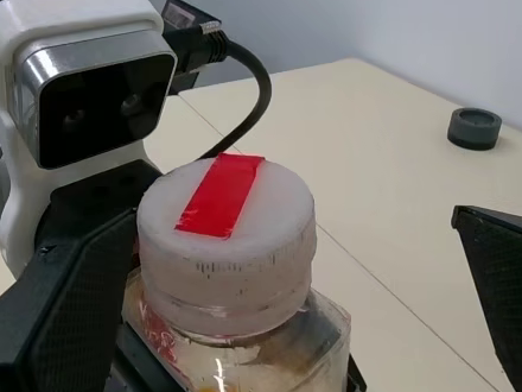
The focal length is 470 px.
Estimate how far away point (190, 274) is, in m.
0.092
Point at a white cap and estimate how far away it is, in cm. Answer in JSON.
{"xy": [226, 236], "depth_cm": 9.3}
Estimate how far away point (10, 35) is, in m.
0.117
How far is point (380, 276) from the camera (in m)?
0.426
